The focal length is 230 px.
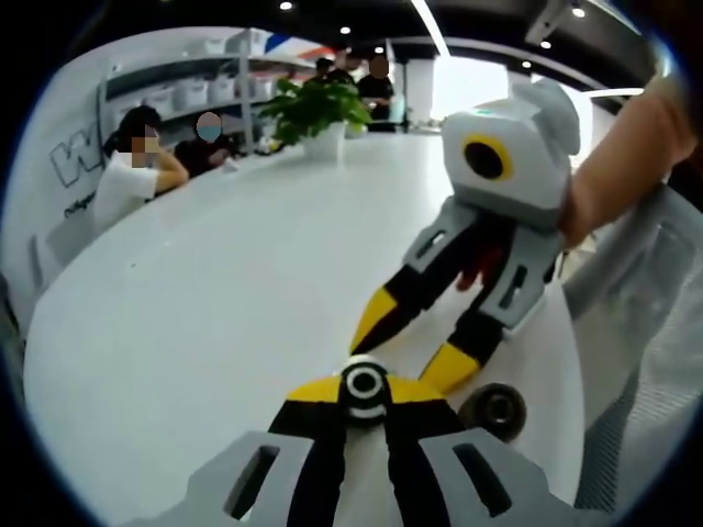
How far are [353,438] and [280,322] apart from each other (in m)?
0.111

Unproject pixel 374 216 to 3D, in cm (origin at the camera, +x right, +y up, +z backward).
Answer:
(2.2, 7.8, -33.6)

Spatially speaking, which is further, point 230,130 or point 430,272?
point 230,130

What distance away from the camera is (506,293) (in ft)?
0.339

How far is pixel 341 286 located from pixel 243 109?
2445 mm

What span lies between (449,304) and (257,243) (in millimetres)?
246

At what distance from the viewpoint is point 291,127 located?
608 mm

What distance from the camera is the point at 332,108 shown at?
567 millimetres

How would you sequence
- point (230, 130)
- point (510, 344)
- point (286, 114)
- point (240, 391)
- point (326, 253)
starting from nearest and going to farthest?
point (240, 391)
point (510, 344)
point (326, 253)
point (286, 114)
point (230, 130)

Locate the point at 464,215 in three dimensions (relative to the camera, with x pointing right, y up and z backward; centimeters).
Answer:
(7.1, 3.7, -14.5)

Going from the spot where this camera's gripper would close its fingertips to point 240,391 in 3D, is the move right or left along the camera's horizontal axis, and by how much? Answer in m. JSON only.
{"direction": "left", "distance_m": 0.087}

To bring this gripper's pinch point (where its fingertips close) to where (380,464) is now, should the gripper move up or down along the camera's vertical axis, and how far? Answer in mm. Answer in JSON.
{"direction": "down", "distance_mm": 51}

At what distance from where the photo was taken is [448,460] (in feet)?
0.148

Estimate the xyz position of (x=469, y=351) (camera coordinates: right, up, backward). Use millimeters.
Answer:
(55, -41, -102)

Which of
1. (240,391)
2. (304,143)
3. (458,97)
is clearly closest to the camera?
(240,391)

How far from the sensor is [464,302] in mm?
195

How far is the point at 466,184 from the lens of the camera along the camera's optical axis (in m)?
0.121

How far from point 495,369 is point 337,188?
42.2cm

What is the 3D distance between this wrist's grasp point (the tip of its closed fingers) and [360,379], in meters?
0.011

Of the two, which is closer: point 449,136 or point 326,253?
point 449,136

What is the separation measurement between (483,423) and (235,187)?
0.679m

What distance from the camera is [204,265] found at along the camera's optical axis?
25.4cm

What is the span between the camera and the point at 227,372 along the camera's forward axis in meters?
0.143

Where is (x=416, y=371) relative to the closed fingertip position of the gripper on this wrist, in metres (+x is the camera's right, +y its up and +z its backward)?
(0.036, -0.011, -0.030)

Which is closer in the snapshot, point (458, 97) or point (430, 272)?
point (430, 272)

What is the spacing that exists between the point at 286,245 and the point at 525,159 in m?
0.263

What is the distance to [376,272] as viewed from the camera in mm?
233
